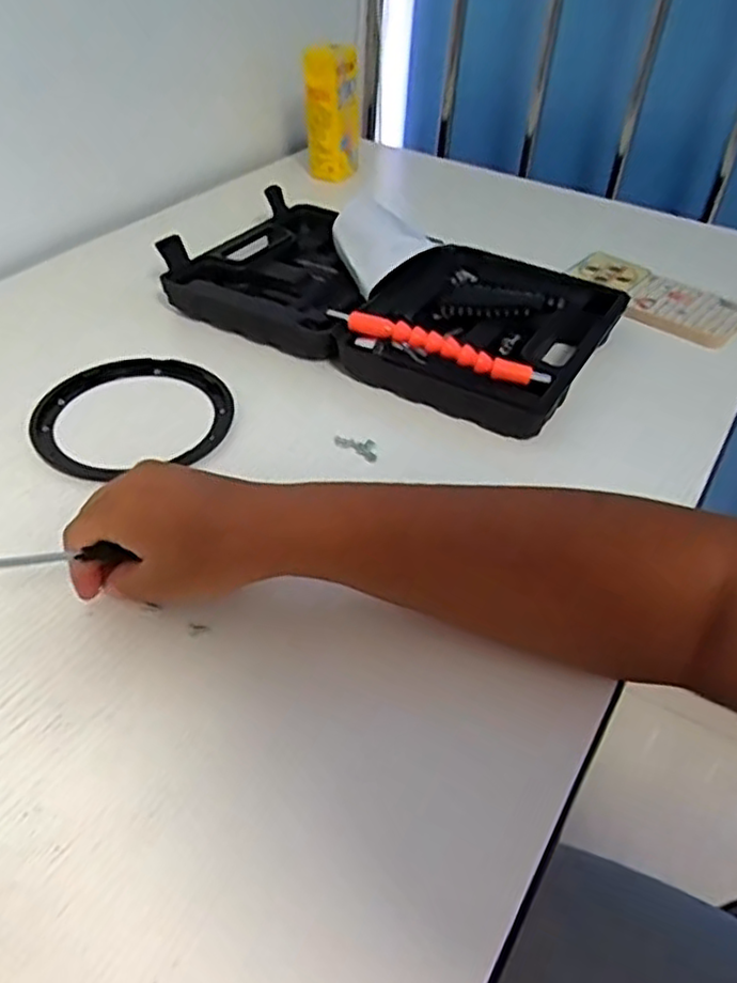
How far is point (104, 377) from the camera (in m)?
0.509
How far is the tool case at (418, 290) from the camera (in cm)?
60.6
